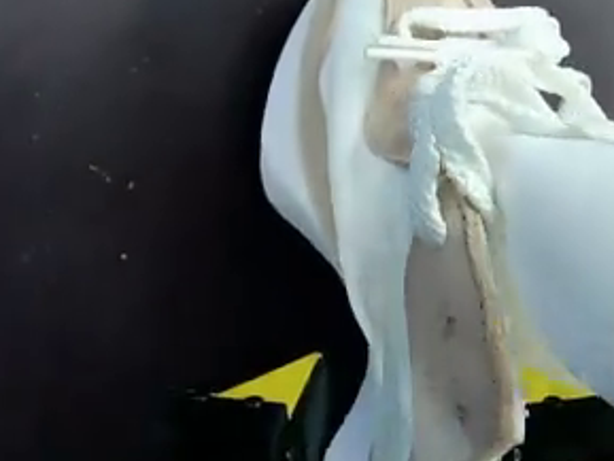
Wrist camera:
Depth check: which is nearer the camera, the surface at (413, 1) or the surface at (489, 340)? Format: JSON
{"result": "surface at (489, 340)"}
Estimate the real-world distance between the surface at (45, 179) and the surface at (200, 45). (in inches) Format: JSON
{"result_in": 3.3}
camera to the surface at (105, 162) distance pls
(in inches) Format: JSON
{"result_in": 6.2}
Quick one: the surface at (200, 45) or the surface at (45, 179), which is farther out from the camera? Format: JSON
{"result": "surface at (200, 45)"}
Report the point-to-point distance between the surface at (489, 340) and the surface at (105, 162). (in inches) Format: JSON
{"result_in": 5.8}
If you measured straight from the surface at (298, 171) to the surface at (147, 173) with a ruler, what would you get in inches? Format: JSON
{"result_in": 2.3}
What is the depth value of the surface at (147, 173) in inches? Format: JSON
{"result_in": 6.4}
